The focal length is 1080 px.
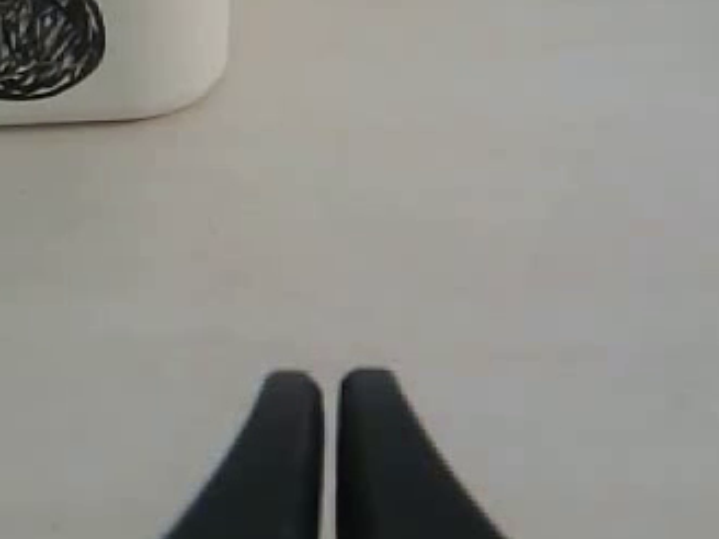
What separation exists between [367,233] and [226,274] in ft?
0.189

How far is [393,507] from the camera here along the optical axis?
0.090 meters

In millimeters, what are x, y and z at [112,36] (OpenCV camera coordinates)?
(-101, -96, 436)

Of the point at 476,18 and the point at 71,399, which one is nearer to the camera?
the point at 71,399

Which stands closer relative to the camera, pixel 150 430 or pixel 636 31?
pixel 150 430

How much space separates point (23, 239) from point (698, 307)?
251 mm

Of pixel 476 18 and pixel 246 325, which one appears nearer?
pixel 246 325

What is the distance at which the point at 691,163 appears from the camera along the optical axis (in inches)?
18.16

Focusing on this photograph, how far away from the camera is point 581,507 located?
32.8 cm

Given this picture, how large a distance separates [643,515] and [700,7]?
0.338m

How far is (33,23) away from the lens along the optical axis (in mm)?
426

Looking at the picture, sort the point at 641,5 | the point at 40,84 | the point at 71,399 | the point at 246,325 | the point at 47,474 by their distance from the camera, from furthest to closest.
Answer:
1. the point at 641,5
2. the point at 40,84
3. the point at 246,325
4. the point at 71,399
5. the point at 47,474

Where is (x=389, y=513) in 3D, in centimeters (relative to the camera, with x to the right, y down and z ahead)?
(0.2, 1.9, 8.8)

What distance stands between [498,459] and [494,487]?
0.035ft

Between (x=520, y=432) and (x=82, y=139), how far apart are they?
0.763 ft

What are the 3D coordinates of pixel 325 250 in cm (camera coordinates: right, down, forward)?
(-1.3, -0.7, 41.1)

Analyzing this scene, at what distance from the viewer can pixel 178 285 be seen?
0.394 m

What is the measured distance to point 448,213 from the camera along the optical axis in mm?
430

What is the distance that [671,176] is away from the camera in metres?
0.453

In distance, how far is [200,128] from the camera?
473 millimetres

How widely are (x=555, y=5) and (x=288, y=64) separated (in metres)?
0.156

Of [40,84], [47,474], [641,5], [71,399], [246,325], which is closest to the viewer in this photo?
[47,474]

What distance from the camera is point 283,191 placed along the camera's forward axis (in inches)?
17.28
